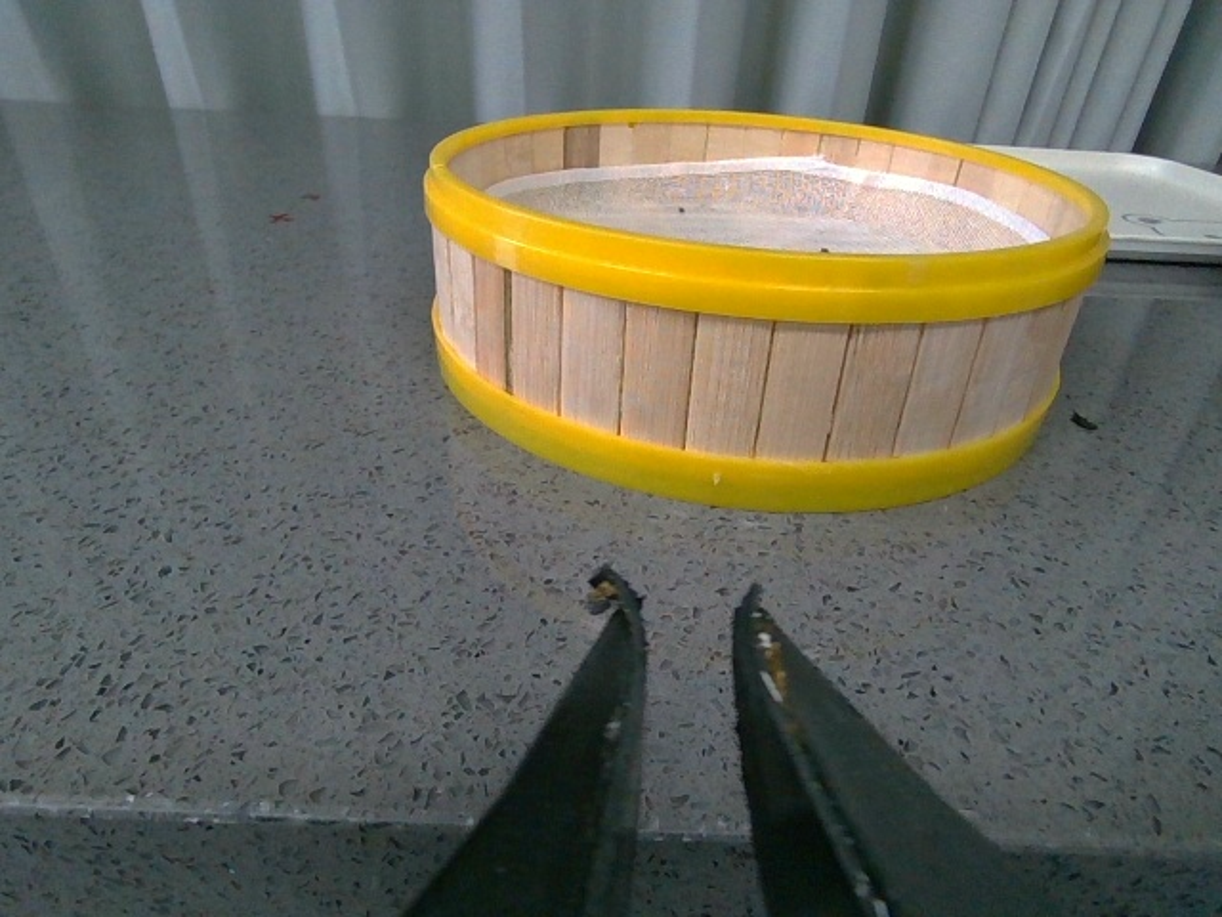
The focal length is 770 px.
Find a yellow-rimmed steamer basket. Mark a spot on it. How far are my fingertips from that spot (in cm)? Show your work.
Where the fingertips would meet: at (676, 630), depth ≈ 10.2 cm
Yellow-rimmed steamer basket: at (715, 373), depth ≈ 18.1 cm
Forward = object depth − fingertip depth = 18.1 − 10.2 = 7.9 cm
Right of the fingertips ≈ 1.6 cm
Down from the fingertips ≈ -4.4 cm
Total distance = √(forward² + right² + down²) = √(7.9² + 1.6² + (-4.4)²) = 9.2 cm
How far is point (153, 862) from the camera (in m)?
0.125
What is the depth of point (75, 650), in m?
0.149
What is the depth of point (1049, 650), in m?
0.161
